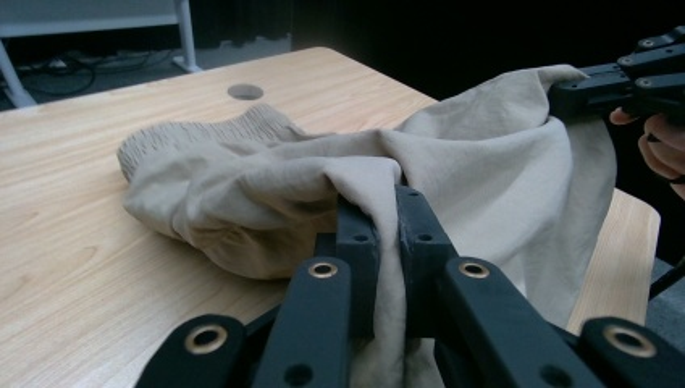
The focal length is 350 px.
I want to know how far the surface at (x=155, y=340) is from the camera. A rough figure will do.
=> About 0.23 m.
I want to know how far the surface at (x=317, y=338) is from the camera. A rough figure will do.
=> About 0.05 m.
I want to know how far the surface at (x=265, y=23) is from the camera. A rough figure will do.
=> About 2.42 m.
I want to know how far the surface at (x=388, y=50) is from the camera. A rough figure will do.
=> About 1.11 m.
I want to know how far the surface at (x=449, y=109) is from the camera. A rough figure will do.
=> About 0.22 m.
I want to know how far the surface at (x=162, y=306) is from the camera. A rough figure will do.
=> About 0.25 m.
